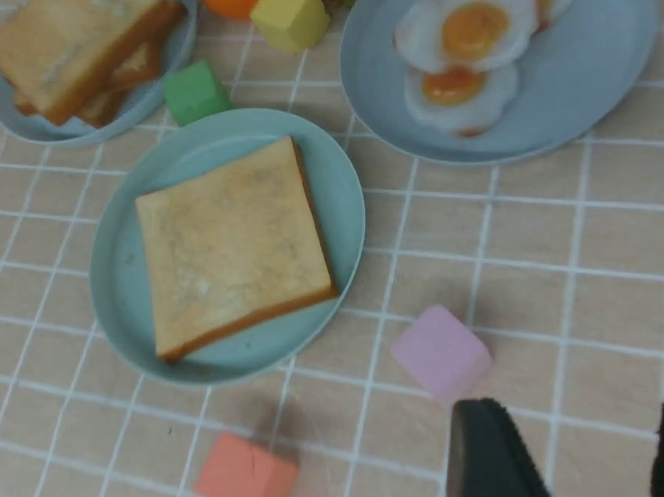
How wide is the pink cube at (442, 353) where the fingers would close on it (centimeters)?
~4.3 centimetres
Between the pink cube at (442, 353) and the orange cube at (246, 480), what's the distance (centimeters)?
~11.8 centimetres
